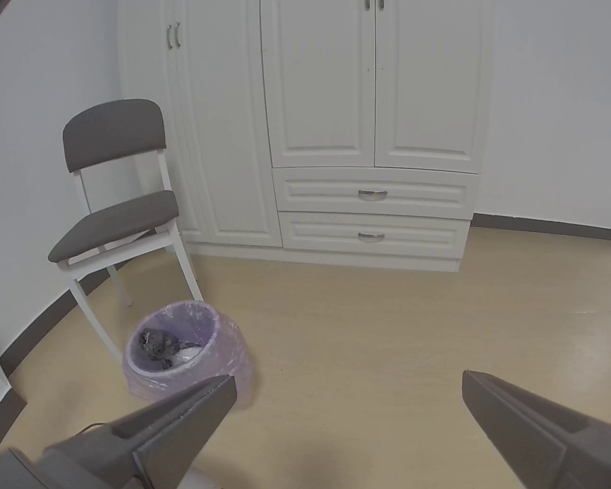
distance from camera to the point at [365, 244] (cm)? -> About 101.6 centimetres
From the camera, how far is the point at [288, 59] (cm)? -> About 75.5 centimetres
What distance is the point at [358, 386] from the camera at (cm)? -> About 58.9 centimetres
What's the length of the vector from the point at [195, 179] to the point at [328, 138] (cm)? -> About 64.8 centimetres
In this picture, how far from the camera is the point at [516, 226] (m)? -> About 1.226 metres
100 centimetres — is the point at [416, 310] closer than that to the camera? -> Yep
